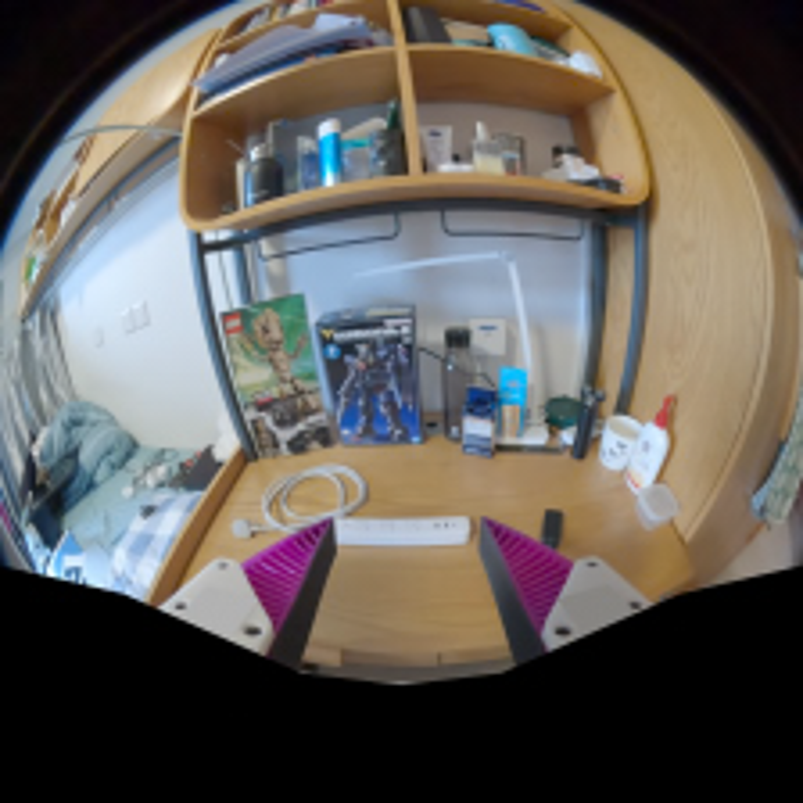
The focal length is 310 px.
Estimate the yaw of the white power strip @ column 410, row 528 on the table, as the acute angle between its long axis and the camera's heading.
Approximately 83 deg.
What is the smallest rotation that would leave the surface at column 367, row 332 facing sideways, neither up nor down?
Approximately 2 deg.
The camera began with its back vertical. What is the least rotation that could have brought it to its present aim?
Approximately 28 deg.
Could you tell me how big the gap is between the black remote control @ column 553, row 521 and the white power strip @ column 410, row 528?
Approximately 118 millimeters.
